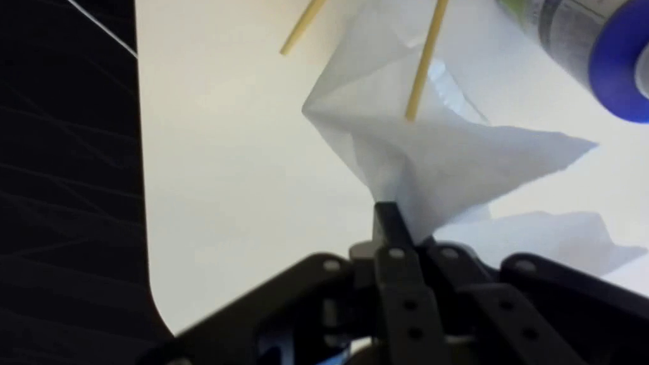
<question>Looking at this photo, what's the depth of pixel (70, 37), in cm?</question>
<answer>104.0</answer>
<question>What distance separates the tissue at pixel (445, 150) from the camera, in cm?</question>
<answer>16.3</answer>
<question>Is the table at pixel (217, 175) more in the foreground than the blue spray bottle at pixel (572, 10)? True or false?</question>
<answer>false</answer>
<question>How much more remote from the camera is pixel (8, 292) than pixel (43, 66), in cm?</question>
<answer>43.3</answer>
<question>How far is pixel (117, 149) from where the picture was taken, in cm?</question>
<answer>119.4</answer>
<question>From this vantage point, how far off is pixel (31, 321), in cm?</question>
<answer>158.8</answer>
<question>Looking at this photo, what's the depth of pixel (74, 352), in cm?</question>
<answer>167.4</answer>
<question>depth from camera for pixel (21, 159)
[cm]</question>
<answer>122.2</answer>
